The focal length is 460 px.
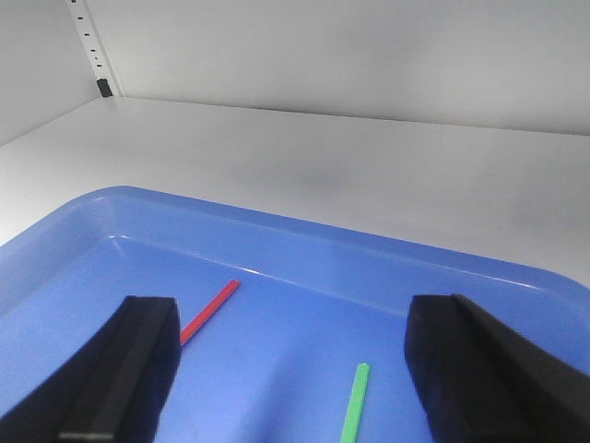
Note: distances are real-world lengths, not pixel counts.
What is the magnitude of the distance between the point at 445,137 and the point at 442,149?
0.060 ft

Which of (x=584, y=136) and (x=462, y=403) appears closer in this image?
(x=462, y=403)

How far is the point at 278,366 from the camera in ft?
0.698

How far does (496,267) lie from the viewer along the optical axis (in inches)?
8.18

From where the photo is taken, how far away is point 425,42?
35.7 centimetres

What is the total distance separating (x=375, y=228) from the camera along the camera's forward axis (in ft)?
0.934

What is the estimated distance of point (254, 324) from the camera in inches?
9.27

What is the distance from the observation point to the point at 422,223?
28.1 cm

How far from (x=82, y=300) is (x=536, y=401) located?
0.855 ft

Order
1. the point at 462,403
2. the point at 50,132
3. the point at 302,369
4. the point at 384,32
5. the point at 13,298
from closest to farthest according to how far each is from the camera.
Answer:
1. the point at 462,403
2. the point at 302,369
3. the point at 13,298
4. the point at 384,32
5. the point at 50,132

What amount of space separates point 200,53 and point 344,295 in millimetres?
348

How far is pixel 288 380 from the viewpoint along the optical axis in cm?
20.6

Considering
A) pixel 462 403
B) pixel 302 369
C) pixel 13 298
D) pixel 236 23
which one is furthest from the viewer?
pixel 236 23

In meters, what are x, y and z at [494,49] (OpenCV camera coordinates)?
(0.145, -0.115, 0.333)

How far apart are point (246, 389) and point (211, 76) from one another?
37.3 centimetres

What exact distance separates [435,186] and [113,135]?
34.5 centimetres

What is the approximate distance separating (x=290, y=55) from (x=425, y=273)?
0.927 feet

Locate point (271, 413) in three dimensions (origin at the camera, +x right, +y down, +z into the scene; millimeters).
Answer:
(-10, 88, 195)

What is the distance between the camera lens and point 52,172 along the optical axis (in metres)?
0.435

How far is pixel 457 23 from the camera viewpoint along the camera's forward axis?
1.105 ft

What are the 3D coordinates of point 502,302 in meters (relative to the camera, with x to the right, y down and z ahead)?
(0.091, 0.042, 0.200)

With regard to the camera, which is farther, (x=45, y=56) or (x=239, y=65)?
(x=45, y=56)

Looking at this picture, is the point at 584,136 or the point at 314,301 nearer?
the point at 314,301
